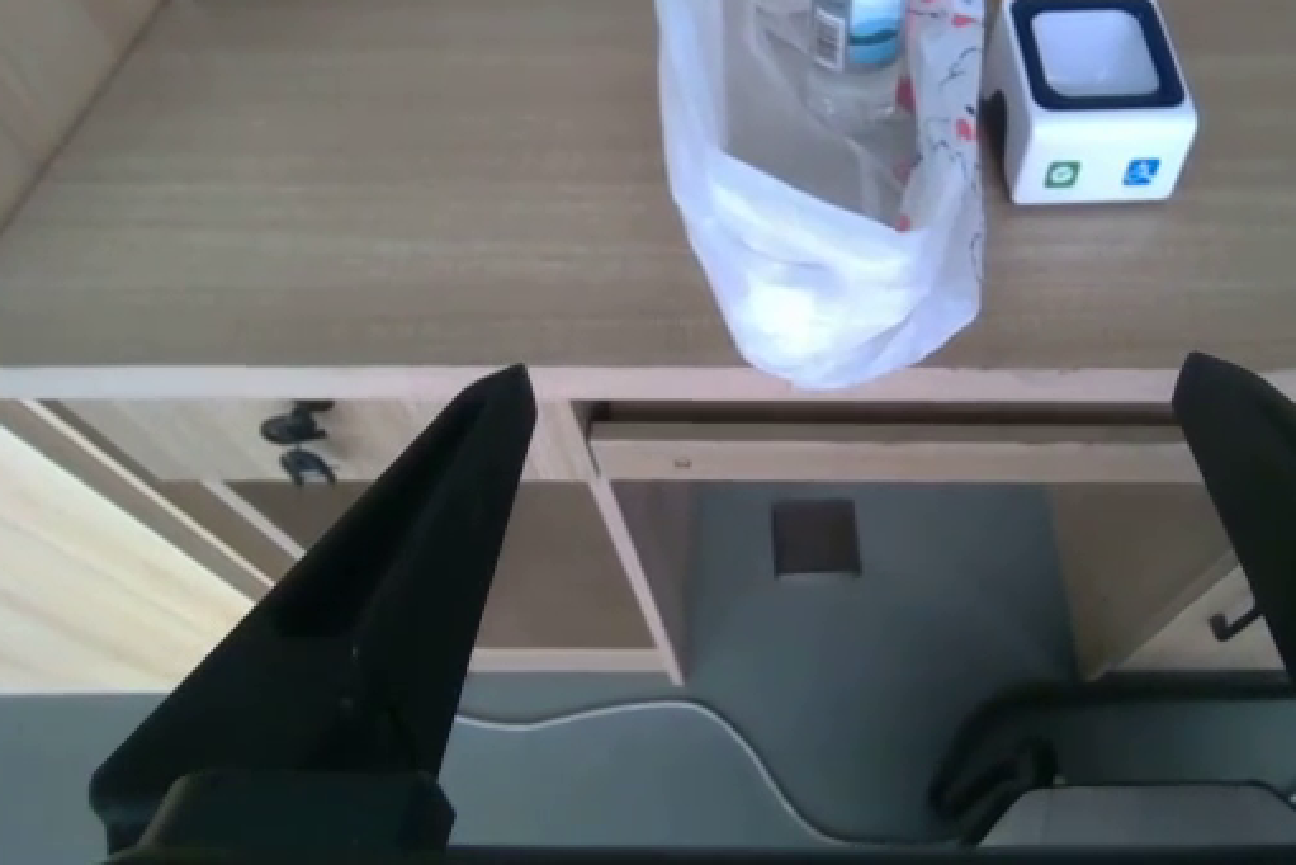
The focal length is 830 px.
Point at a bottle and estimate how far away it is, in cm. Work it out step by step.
Position in the image: (843, 16)
Edge pixels: (809, 38), (900, 42)
Apparent size = √((900 − 809)² + (42 − 38)²) = 91 px
Physical size ≈ 5.2 cm
Depth = focal length × physical size ÷ apparent size = 830 × 5.2 ÷ 91 = 47.4 cm
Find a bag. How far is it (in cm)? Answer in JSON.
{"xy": [833, 219], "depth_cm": 31.8}
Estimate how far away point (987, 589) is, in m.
1.089
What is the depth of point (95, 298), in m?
0.435
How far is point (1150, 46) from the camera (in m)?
0.460
